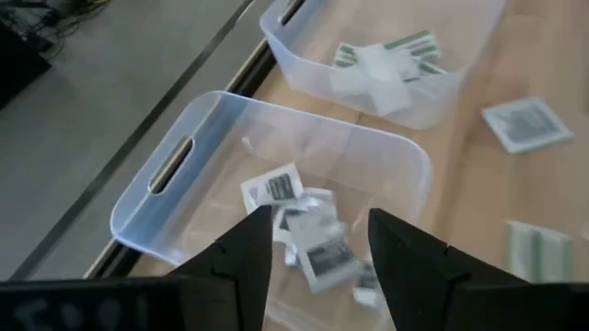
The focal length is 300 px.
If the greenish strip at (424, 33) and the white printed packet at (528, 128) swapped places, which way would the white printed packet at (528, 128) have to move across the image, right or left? left
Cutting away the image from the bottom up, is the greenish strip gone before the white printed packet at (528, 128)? no
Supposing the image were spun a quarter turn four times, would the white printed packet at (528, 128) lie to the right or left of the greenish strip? right
